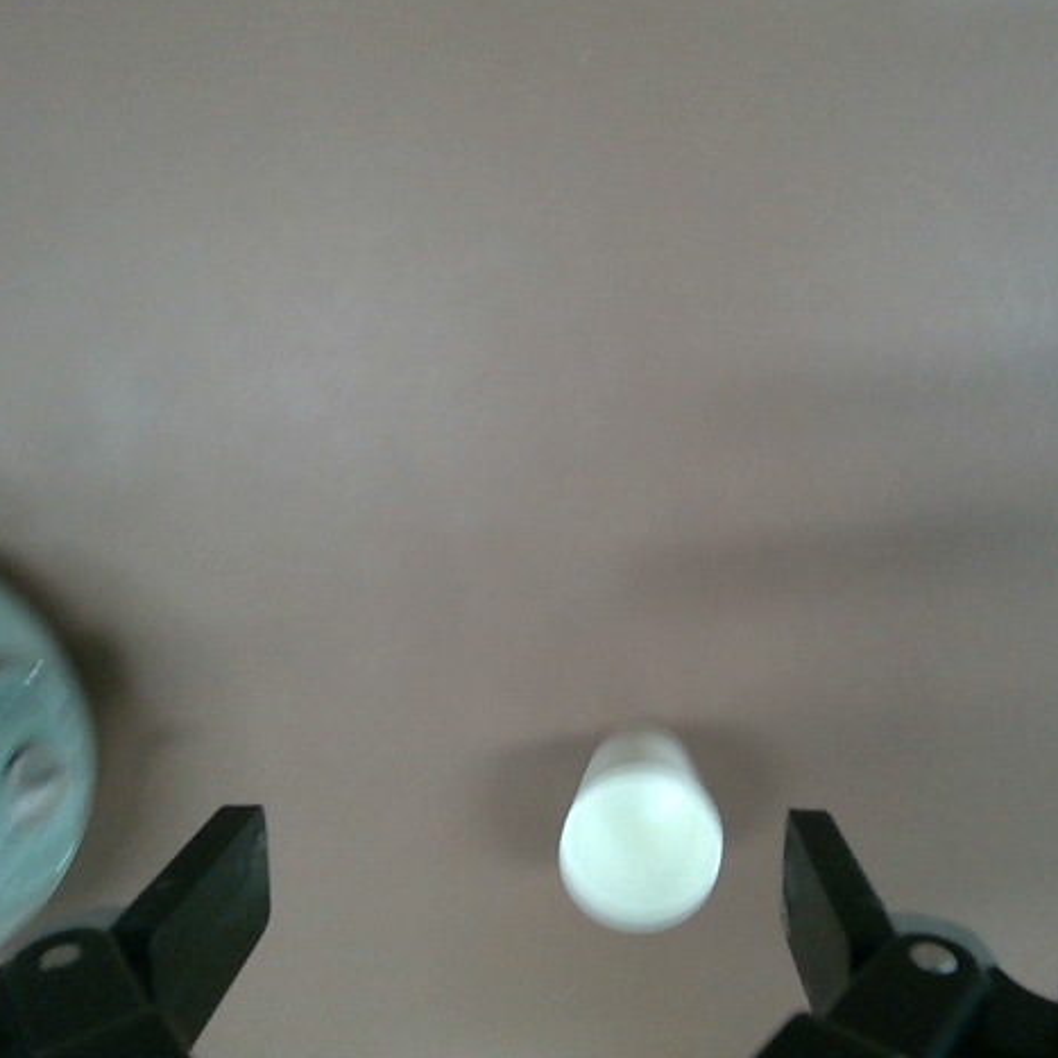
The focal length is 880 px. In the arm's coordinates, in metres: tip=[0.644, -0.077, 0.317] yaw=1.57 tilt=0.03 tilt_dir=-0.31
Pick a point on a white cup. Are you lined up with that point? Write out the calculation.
White cup: pixel (642, 848)
Spot straight below the gripper: (567, 571)
Offset right in the image ≈ 0.035 m
Offset up in the image ≈ -0.123 m
Image right, in the arm's axes = (cos(yaw), sin(yaw)) = (cos(1.57), sin(1.57)) = (0.001, 1.000)
Image up, in the arm's axes = (-sin(yaw), cos(yaw)) = (-1.000, 0.001)
Move = offset right * image right + offset up * image up = 0.035 * (0.001, 1.000) + (-0.123) * (-1.000, 0.001) = (0.123, 0.035) m
New position = tip + move = (0.644, -0.077) + (0.123, 0.035) = (0.767, -0.042) m
Distance to move = sqrt(0.123^2 + 0.035^2) = 0.128 m
Lined up (within 0.02 m)? 0.128 >= 0.02, so no
